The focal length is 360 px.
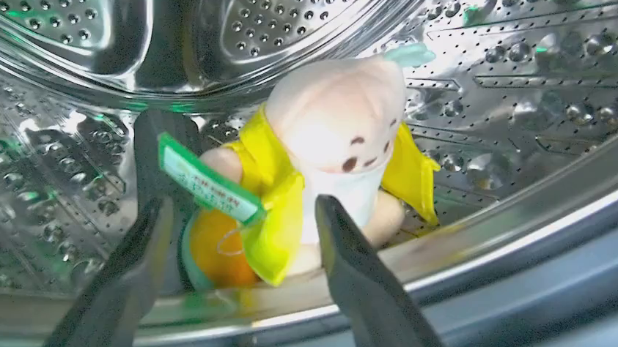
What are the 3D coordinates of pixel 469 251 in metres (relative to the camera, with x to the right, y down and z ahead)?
(0.058, 0.029, 0.138)

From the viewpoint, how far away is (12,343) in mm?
97

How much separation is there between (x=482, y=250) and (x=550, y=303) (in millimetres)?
26

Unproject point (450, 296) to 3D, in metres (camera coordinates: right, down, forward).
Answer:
(0.049, 0.043, 0.129)

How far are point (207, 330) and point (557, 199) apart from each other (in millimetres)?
134

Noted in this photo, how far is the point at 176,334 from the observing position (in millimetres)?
122

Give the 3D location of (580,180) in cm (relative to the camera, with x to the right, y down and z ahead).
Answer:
(9.5, 0.3, 14.0)

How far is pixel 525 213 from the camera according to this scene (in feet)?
0.466

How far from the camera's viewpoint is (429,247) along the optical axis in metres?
0.145

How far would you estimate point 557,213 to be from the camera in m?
0.134

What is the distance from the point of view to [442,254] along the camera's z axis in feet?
0.460

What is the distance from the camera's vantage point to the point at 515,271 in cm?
13.1

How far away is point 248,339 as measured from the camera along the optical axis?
0.125m

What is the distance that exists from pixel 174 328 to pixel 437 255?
102 millimetres

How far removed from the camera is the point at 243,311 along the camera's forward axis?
0.131 meters
